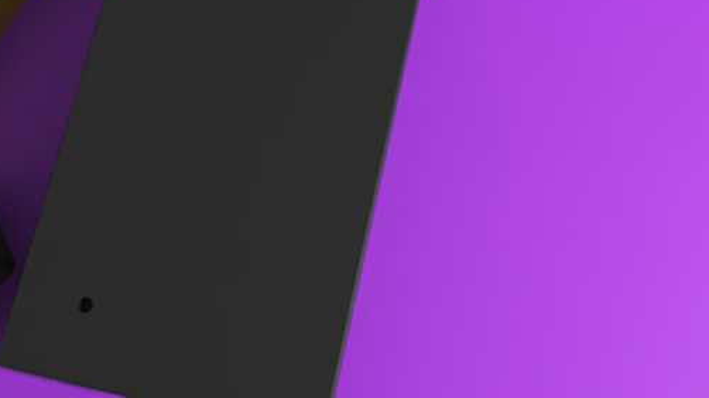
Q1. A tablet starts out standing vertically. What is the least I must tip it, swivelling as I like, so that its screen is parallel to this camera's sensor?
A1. approximately 80°

